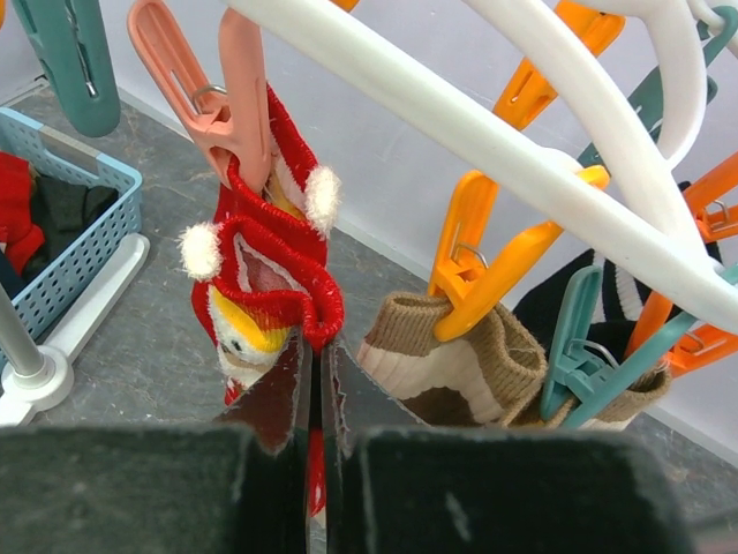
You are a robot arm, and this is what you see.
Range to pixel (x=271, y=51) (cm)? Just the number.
57.0
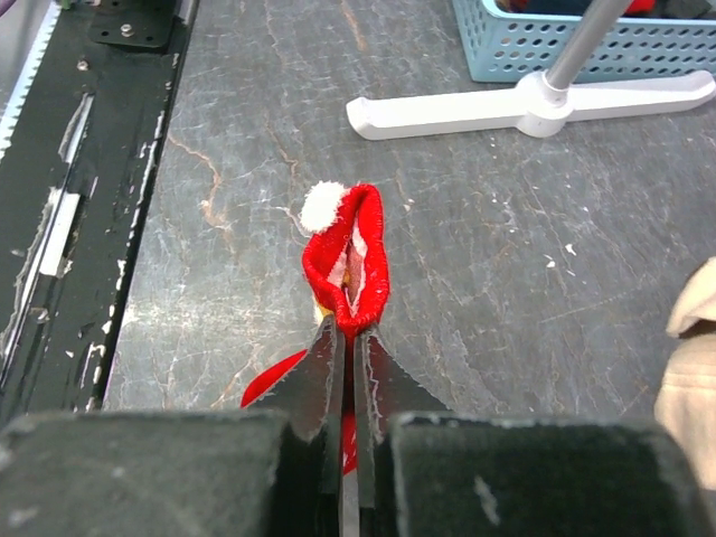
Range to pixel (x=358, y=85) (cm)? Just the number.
46.0
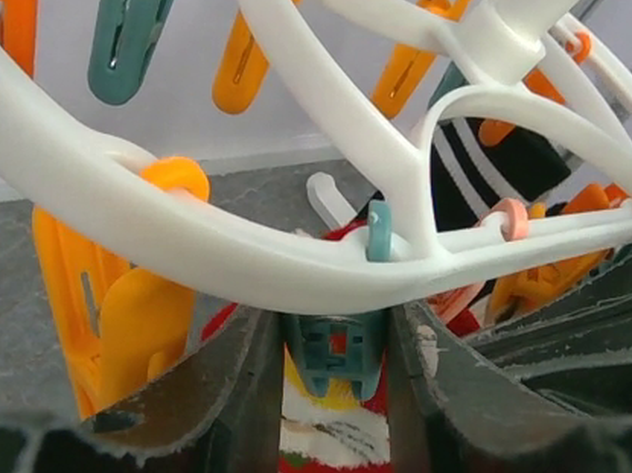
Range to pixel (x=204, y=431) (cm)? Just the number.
6.9
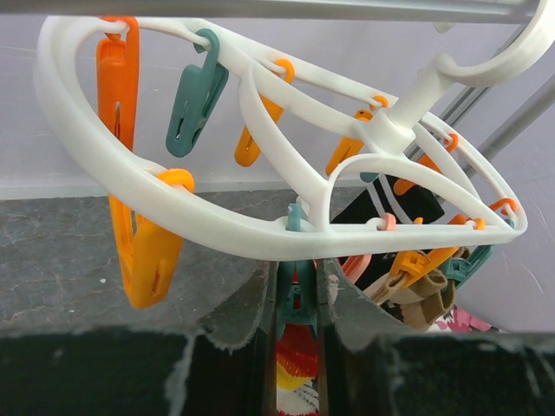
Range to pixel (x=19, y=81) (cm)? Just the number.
46.6
